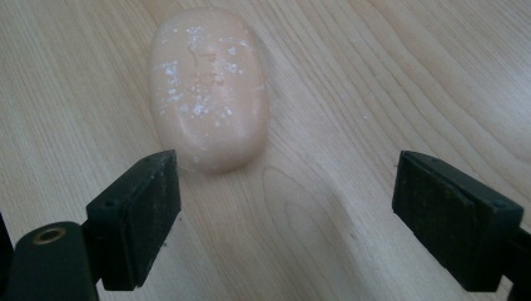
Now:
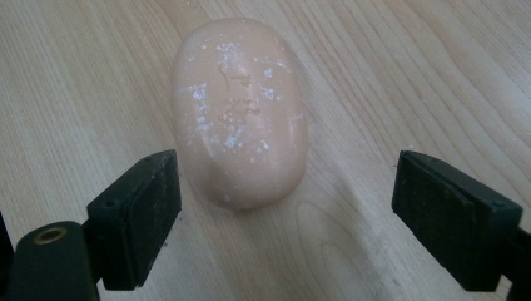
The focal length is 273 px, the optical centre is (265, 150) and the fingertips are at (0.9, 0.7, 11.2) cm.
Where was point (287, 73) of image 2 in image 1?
[249, 51]
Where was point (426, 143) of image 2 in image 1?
[379, 114]
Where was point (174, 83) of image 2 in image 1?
[149, 62]
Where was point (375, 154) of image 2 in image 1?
[333, 124]
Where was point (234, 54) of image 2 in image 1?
[202, 35]
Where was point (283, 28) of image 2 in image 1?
[251, 18]
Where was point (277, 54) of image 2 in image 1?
[240, 35]
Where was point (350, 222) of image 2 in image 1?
[311, 185]
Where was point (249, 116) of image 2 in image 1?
[215, 87]
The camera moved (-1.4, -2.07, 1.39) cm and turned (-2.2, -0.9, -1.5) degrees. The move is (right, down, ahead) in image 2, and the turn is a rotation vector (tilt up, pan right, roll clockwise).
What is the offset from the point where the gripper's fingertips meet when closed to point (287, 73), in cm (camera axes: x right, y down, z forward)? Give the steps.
In image 1: (249, 51)
Lens distortion: small
With the camera's turn undone = (249, 51) rotated by (2.2, 0.9, 1.5) degrees = (256, 39)
Shift in y = 39 - 73 = -34 px
Pixels from centre = 39 - 150 = -111 px
Depth = (focal length × move down - pixels from centre × move ahead) / shift = (273 × (-2.07) - (-111) × 1.39) / (-34) = (-565.11 - (-154.29)) / (-34) = -410.82 / (-34) = 12.1 cm
Right of the camera = (x - centre x) × depth / focal length = (287 - 265) × 12.1 / 273 = 1.0 cm
Down from the camera = (y - centre y) × depth / focal length = (73 - 150) × 12.1 / 273 = -3.4 cm
From the fingertips = (right, down, depth) - fingertips = (1.0, -3.4, 12.1) - (0.9, 0.7, 11.2) = (0.1, -4.1, 0.9) cm
Between the fingers? no
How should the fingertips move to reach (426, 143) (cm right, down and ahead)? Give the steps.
In image 1: (379, 114)
Lens distortion: small
With the camera's turn undone = (379, 114) rotated by (2.2, 0.9, 1.5) degrees = (386, 106)
Shift in x = 386 - 426 = -40 px
Pixels from centre = 386 - 265 = 121 px
Depth = (focal length × move right - pixels from centre × move ahead) / shift = (273 × (-1.4) - 121 × 1.39) / (-40) = (-382.2 - 168.19) / (-40) = -550.39 / (-40) = 13.8 cm
Right of the camera = (x - centre x) × depth / focal length = (426 - 265) × 13.8 / 273 = 8.1 cm
Down from the camera = (y - centre y) × depth / focal length = (143 - 150) × 13.8 / 273 = -0.4 cm
From the fingertips = (right, down, depth) - fingertips = (8.1, -0.4, 13.8) - (0.9, 0.7, 11.2) = (7.2, -1.1, 2.6) cm
Between the fingers? no
